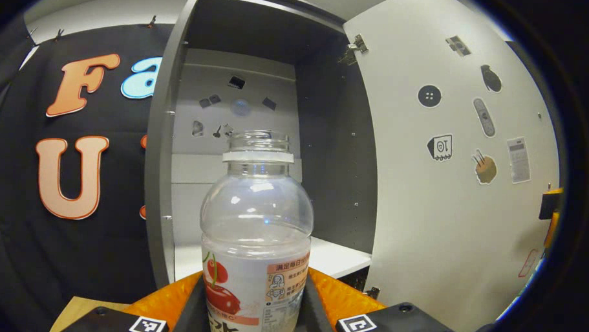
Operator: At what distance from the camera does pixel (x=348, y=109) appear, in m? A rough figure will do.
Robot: ~0.44 m
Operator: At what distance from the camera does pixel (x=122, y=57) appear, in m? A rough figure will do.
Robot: ~0.45 m
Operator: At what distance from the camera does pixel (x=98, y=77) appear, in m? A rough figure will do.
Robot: ~0.42 m
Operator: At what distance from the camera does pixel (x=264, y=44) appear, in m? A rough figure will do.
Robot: ~0.50 m
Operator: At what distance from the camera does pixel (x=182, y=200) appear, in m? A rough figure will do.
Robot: ~0.40 m
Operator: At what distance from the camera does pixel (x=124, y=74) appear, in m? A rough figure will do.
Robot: ~0.47 m
